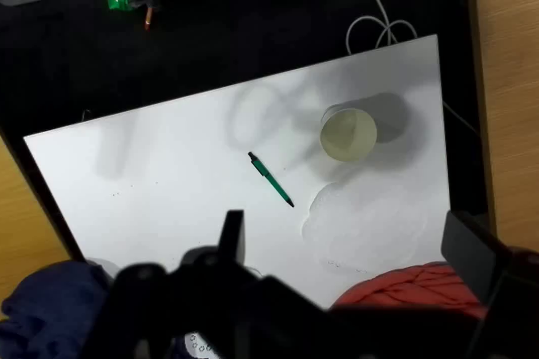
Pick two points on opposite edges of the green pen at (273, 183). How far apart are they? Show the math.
Actual size ≈ 14.4 cm
Endpoints: (248, 152), (293, 207)
Apparent size = √((293 - 248)² + (207 - 152)²) = 71 px
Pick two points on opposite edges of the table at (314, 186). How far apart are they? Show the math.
Actual size ≈ 75.4 cm
Endpoints: (78, 245), (446, 154)
Apparent size = √((446 - 78)² + (245 - 154)²) = 379 px
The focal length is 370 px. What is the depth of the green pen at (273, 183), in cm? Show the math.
Depth = focal length · actual size / apparent size = 370 · 14.4 / 71 = 75.0 cm
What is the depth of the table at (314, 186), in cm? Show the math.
Depth = focal length · actual size / apparent size = 370 · 75.4 / 379 = 73.6 cm
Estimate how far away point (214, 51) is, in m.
1.28
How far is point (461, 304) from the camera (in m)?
0.77
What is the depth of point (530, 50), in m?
0.64
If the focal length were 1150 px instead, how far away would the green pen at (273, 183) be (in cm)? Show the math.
Depth = focal length · actual size / apparent size = 1150 · 14.4 / 71 = 233.2 cm
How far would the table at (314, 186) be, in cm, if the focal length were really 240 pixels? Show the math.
Depth = focal length · actual size / apparent size = 240 · 75.4 / 379 = 47.7 cm
